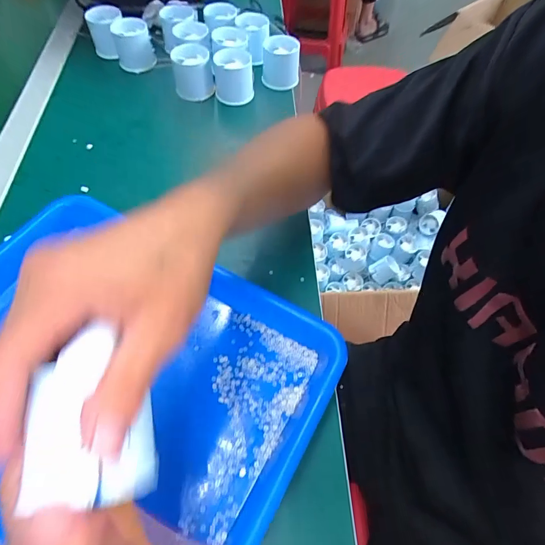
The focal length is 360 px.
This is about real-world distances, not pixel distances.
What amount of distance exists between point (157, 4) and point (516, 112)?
593 mm

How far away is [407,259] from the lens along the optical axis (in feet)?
2.914

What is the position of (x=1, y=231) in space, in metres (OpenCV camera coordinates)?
(-0.288, -0.043, 0.382)

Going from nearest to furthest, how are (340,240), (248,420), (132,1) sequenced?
(248,420) → (132,1) → (340,240)

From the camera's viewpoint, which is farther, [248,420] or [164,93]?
[164,93]

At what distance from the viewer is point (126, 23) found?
542mm

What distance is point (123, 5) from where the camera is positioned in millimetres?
618

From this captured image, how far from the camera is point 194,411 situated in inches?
11.65

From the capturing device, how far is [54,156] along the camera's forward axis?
17.65 inches

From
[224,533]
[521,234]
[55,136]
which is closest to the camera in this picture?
[521,234]

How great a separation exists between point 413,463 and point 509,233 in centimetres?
29.3

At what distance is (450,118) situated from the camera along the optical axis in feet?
0.768

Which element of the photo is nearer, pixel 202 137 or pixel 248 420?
pixel 248 420

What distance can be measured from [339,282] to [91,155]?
609 millimetres

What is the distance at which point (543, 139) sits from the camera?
0.195m

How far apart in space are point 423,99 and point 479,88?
4.2cm

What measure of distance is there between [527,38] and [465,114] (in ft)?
0.148

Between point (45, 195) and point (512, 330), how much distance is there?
494 mm

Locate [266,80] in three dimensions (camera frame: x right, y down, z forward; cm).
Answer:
(-0.9, -27.6, 51.6)

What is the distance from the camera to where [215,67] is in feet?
1.586

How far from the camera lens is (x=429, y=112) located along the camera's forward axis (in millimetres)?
247

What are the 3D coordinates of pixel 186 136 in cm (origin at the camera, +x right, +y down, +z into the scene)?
(-12.5, -19.8, 52.4)
